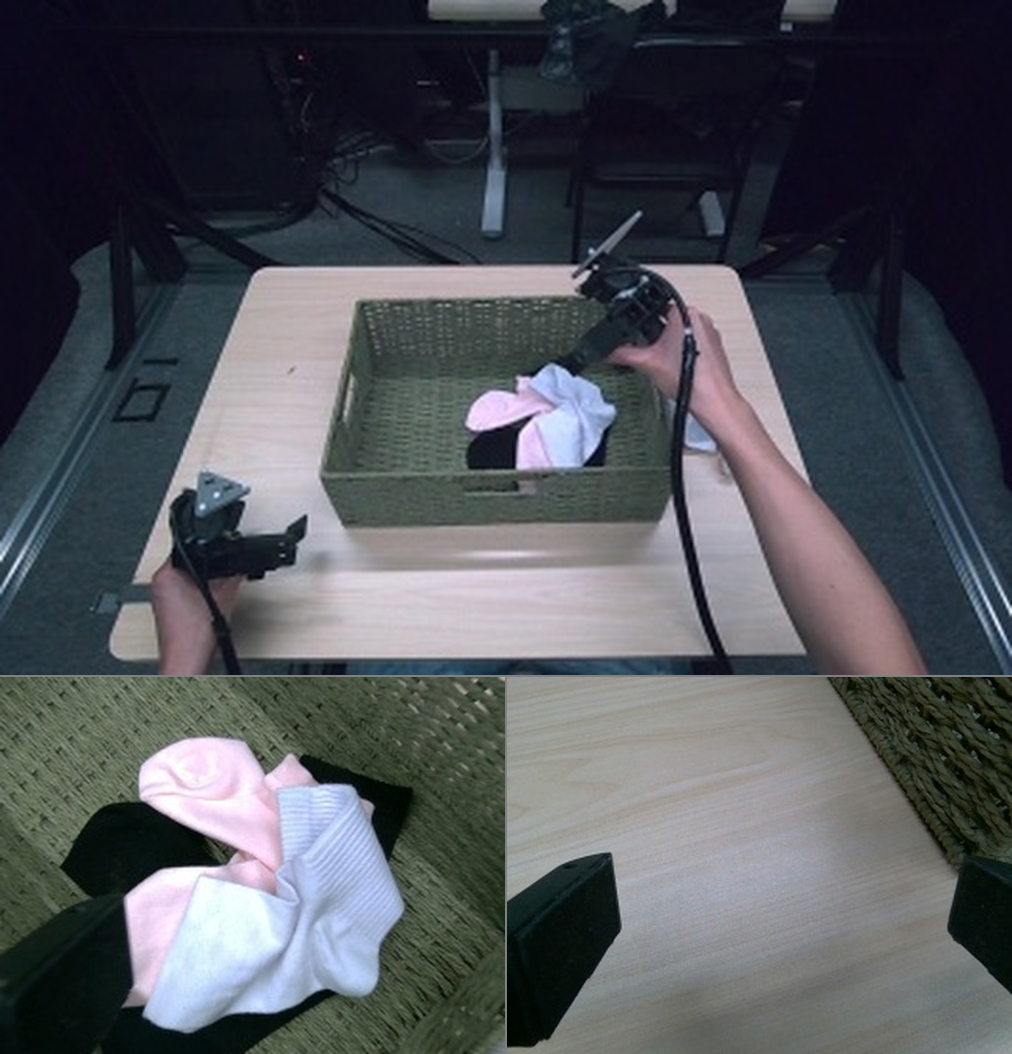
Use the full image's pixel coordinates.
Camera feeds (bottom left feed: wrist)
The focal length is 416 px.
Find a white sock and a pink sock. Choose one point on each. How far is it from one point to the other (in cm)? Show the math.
White sock: at (298, 931), depth ≈ 21.5 cm
Pink sock: at (206, 784), depth ≈ 25.6 cm
Offset across the image ≈ 10.2 cm
Depth offset = 25.6 − 21.5 = 4.1 cm
Distance = √(offset across the image² + depth offset²) = √(10.2² + 4.1²) = 11.0 cm
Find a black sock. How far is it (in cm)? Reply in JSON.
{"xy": [124, 845], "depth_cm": 25.1}
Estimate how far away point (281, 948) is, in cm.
21.4
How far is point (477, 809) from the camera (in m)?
0.238
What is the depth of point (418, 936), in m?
0.250
